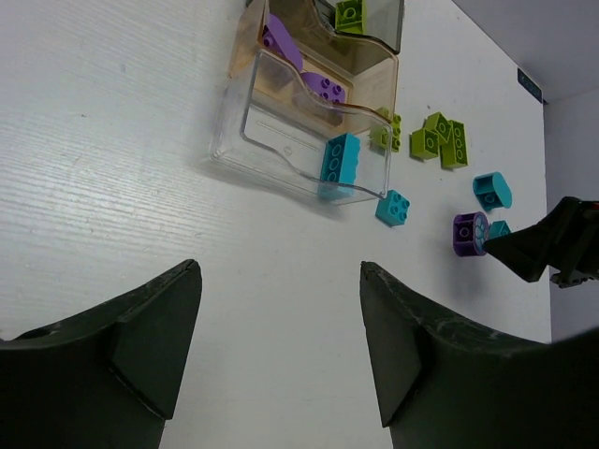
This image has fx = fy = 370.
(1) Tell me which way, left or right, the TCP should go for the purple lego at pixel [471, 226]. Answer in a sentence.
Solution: For alignment with the purple lego at pixel [471, 226], the direction of travel is right.
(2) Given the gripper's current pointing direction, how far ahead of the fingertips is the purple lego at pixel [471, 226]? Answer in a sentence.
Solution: Along the tool axis, the purple lego at pixel [471, 226] sits beyond the tool tip by 247 mm.
